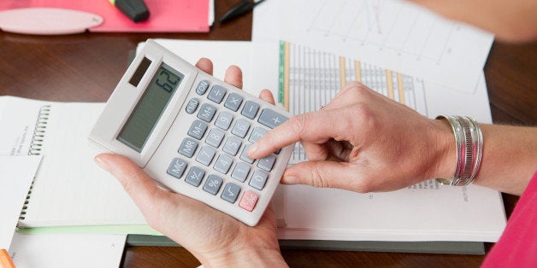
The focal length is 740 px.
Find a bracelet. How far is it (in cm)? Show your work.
Location: (464, 149)
Edges: (464, 185), (465, 116)
Size in the image = √((465 − 464)² + (185 − 116)²) = 69 px
Actual size ≈ 5.6 cm
Depth = focal length × actual size ÷ size in the image = 740 × 5.6 ÷ 69 = 60.1 cm
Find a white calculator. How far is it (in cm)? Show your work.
Location: (192, 133)
Edges: (117, 85), (274, 186)
Size in the image = √((274 − 117)² + (186 − 85)²) = 187 px
Actual size ≈ 14.5 cm
Depth = focal length × actual size ÷ size in the image = 740 × 14.5 ÷ 187 = 57.4 cm
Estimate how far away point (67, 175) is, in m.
0.609
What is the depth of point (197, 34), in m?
0.707
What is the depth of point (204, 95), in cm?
59.1
